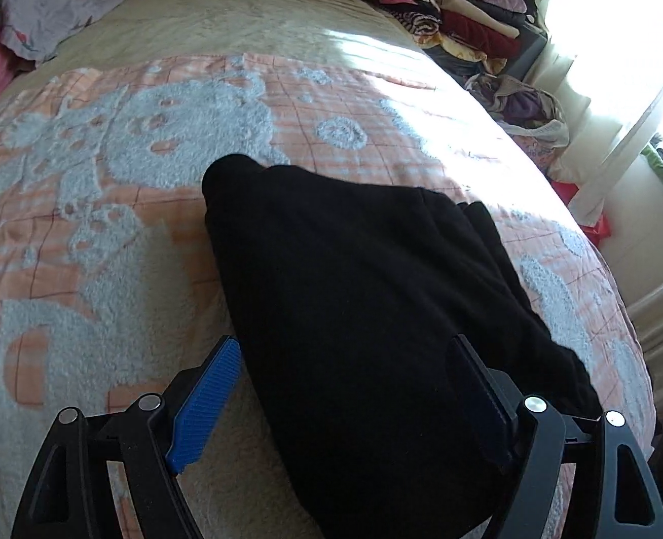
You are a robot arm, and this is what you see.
Q1. Which one is closer up, the spot at [562, 185] or the spot at [601, 202]?
A1. the spot at [601, 202]

Q2. So how far away from us is the spot at [438, 56] in this picture? Roughly is fine.
A2. about 1216 millimeters

Q3. What distance separates the spot at [388, 255] from the spot at [167, 211]? Roughly is fine.
A3. about 171 millimeters

Q4. Find the distance between the spot at [167, 211] and the camera. Roughly is fine.
A4. about 219 millimeters

Q5. how far between the spot at [438, 56] and the spot at [341, 473]
Roughly is fine.
A5. about 1664 millimeters

Q6. Do you think the spot at [341, 473] or the spot at [397, 12] is closer to the camera?
A6. the spot at [341, 473]

Q7. Can you tell how far the spot at [388, 255] is from the camera? Roughly is fine.
A7. about 200 millimeters

Q8. How much is the distance from the spot at [601, 202] to the spot at [397, 12]? Roughly is fine.
A8. about 1308 millimeters

